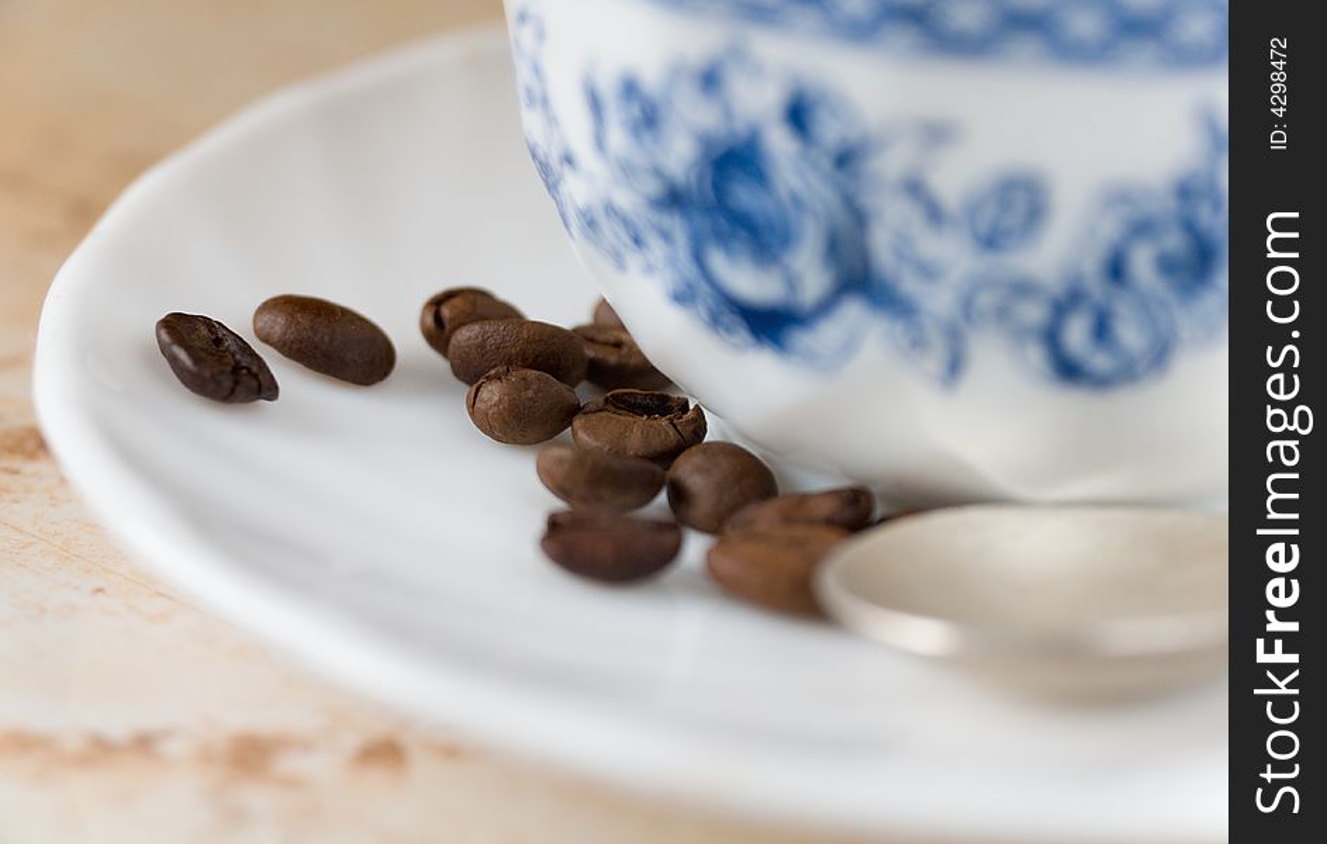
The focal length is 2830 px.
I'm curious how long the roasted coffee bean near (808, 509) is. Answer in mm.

11 millimetres

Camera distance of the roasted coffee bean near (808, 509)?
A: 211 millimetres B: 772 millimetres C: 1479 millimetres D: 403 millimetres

A: 211 millimetres

